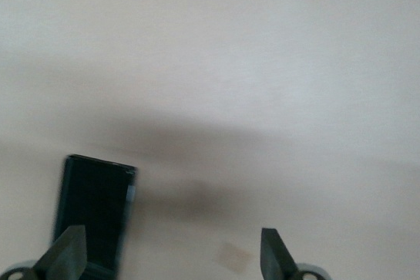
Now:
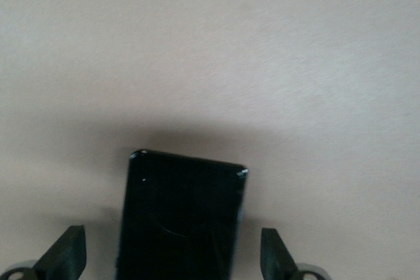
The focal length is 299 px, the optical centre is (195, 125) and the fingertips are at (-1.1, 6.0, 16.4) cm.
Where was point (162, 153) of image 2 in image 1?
[84, 157]
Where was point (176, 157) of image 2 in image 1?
[92, 161]
